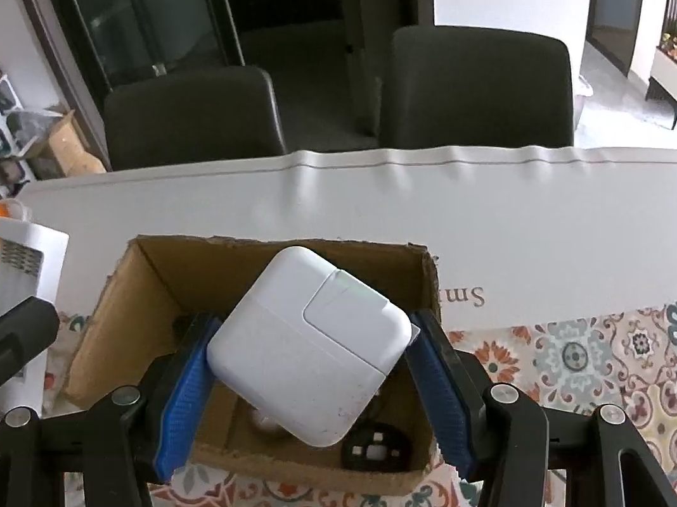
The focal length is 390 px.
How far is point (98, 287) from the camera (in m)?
0.464
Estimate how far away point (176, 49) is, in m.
1.421
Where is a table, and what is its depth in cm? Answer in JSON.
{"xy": [529, 219], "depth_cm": 43.3}
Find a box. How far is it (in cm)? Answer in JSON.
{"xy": [282, 469], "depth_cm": 16.8}
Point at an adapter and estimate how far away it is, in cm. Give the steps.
Position in the image: (307, 346)
Endpoints: (242, 297), (376, 393)
Size in pixels = sqrt((376 - 242)^2 + (393 - 297)^2) = 165 px
Real size ≈ 4.2 cm
Depth = focal length * real size / size in pixels = 390 * 4.2 / 165 = 9.9 cm
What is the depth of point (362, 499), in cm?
25.8
